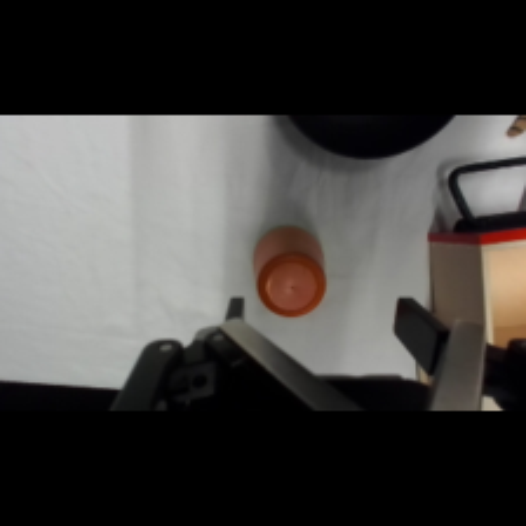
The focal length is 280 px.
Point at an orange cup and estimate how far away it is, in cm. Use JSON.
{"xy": [290, 261], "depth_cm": 25.2}
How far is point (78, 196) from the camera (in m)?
0.327
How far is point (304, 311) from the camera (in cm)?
26.1
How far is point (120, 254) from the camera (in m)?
0.343
